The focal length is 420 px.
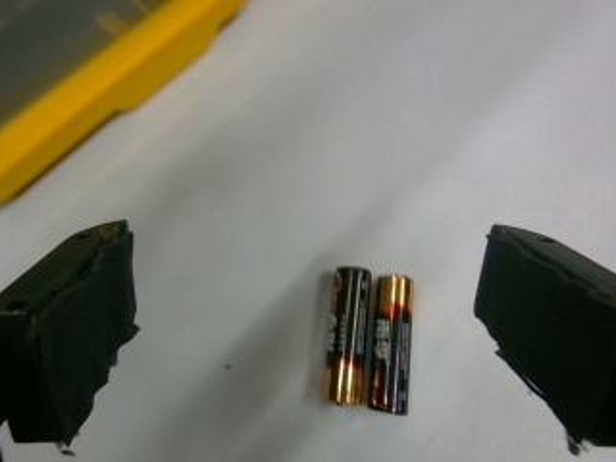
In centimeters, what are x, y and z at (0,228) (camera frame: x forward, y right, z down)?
(16.3, -12.9, -0.1)

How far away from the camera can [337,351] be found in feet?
0.497

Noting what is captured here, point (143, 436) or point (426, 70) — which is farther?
point (426, 70)

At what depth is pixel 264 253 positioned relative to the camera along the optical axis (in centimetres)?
17.2

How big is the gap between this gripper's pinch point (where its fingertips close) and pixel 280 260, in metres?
0.059

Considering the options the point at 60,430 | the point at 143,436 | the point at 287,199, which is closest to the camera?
the point at 60,430

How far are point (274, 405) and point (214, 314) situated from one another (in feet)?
0.134

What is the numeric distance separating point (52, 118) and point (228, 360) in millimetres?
117

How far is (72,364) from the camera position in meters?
0.066

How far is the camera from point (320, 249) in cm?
17.4

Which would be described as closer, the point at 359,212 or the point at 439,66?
the point at 359,212

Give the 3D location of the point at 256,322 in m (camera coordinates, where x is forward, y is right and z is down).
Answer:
(0.163, -0.020, 0.036)

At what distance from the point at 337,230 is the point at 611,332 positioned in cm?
11.6

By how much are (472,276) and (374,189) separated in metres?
0.053

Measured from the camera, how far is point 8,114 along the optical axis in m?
0.149

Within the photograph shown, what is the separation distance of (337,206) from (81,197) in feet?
0.360

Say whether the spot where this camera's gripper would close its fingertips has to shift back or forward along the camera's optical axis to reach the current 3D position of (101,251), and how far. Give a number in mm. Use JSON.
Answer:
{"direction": "back", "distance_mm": 35}

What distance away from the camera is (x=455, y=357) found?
0.168 meters

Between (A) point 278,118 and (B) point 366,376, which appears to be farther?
(A) point 278,118

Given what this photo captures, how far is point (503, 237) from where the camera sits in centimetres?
9.1

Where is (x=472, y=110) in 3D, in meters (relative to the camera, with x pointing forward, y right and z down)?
(0.201, 0.075, -0.056)

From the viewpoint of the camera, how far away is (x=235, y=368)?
0.158 meters

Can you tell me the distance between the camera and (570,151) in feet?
0.654

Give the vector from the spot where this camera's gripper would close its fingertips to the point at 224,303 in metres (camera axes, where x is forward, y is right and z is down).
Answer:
(0.050, -0.032, 0.021)

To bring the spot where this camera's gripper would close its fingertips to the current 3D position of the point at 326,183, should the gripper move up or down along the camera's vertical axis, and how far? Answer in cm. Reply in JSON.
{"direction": "up", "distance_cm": 2.8}

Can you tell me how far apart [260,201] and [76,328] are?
0.380 ft

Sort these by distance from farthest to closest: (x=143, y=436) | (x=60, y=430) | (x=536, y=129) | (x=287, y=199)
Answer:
(x=536, y=129)
(x=287, y=199)
(x=143, y=436)
(x=60, y=430)
